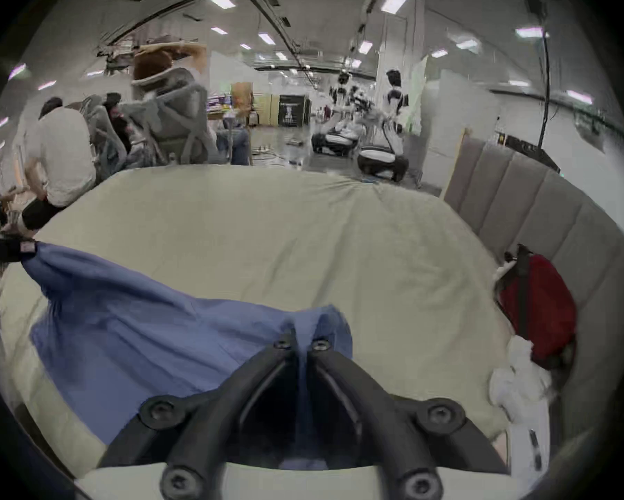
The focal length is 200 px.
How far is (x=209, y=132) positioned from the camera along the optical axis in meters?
0.88

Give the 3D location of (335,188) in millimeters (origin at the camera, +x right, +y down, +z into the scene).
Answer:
(88, -232, 717)

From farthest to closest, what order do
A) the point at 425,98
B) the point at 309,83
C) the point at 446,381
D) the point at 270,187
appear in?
the point at 309,83 > the point at 425,98 > the point at 270,187 > the point at 446,381

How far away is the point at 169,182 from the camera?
0.66 meters

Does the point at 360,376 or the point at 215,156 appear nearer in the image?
the point at 360,376

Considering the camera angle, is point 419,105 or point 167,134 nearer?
point 167,134

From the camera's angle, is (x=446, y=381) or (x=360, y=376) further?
(x=446, y=381)

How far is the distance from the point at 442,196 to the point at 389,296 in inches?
30.45

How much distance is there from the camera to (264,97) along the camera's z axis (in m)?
5.23

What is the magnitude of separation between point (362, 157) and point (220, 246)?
8.415 feet

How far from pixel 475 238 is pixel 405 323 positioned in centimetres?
53.1

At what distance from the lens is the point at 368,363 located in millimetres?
242

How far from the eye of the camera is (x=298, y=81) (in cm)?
491.1

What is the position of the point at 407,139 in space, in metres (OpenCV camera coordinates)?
(1.588, -1.805, 2.674)

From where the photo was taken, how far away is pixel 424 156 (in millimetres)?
2289

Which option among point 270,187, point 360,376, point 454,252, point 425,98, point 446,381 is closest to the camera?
point 360,376

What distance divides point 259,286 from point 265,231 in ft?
0.54

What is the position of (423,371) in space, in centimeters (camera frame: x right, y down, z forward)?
(16.8, 18.2, 22.8)

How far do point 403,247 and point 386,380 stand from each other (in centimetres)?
32.8

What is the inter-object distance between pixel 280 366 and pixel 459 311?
40.2 cm

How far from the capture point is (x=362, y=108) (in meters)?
2.40

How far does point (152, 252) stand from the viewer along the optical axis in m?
0.35

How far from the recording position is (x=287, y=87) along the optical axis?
505.9 cm
